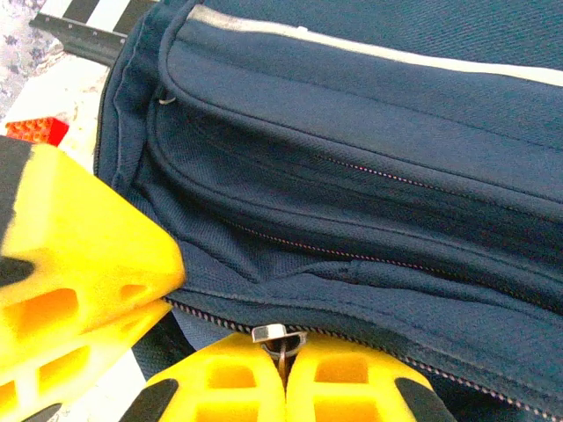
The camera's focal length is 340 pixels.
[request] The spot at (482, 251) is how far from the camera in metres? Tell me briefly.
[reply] Somewhere near 0.094 m.
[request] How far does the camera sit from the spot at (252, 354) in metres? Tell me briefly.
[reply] The camera is 0.073 m from the spot at (252, 354).
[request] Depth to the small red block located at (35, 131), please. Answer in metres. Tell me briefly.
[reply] Looks like 0.348 m.
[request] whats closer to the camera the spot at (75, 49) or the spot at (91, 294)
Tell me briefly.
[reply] The spot at (91, 294) is closer to the camera.
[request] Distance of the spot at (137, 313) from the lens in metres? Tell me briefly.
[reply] The camera is 0.080 m from the spot at (137, 313).
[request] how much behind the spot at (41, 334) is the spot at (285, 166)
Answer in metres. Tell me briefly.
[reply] 0.047 m farther.
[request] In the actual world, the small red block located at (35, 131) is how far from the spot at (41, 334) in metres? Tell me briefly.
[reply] It's about 0.370 m.
